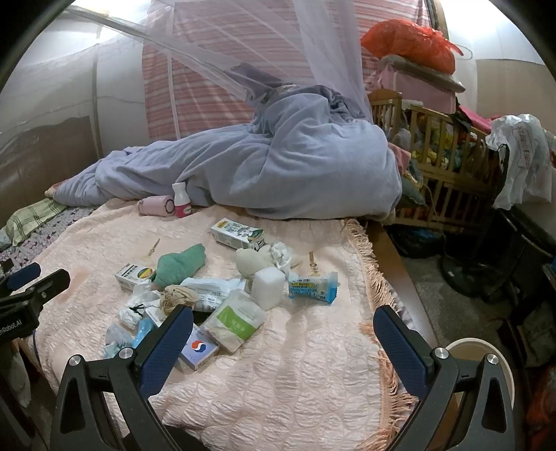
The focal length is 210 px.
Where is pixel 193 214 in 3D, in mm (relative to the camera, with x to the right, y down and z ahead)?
(-235, -83, 545)

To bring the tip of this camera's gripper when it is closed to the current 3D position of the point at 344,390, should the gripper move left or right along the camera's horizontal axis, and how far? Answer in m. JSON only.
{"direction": "right", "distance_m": 0.071}

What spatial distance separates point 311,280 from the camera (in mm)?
299

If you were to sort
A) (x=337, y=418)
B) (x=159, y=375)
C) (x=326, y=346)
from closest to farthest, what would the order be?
(x=159, y=375)
(x=337, y=418)
(x=326, y=346)

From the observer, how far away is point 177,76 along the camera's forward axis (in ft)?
3.622

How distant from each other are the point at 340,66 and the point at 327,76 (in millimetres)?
55

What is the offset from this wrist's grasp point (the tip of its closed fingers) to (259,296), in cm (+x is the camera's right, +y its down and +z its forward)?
(-3.0, 3.5, 16.2)

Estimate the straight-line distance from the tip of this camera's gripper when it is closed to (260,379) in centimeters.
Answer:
13.9

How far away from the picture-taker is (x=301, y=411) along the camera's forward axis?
16.9 centimetres

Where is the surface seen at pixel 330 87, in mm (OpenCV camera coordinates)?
(151, -465, 494)

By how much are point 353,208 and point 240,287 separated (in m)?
0.273

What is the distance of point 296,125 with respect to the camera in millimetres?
423

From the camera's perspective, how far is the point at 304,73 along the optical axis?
1.598 feet

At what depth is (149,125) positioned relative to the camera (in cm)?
133.5

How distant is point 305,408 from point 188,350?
0.498 ft

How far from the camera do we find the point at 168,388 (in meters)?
0.189

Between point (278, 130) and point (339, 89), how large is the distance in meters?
0.276

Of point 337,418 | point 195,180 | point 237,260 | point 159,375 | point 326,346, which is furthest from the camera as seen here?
point 195,180

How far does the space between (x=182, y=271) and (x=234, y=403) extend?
250 mm

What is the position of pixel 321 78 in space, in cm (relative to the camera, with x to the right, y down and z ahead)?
(12.3, -49.4, 48.5)

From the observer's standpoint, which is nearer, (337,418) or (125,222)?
(337,418)

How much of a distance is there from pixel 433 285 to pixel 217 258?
1.063m

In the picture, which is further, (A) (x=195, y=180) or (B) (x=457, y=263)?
(B) (x=457, y=263)

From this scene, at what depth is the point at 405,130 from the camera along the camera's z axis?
0.718m

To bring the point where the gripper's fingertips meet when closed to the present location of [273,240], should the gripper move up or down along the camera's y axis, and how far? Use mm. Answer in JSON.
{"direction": "up", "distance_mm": 45}

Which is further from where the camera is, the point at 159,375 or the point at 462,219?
the point at 462,219

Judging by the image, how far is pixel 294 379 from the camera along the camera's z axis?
20.0cm
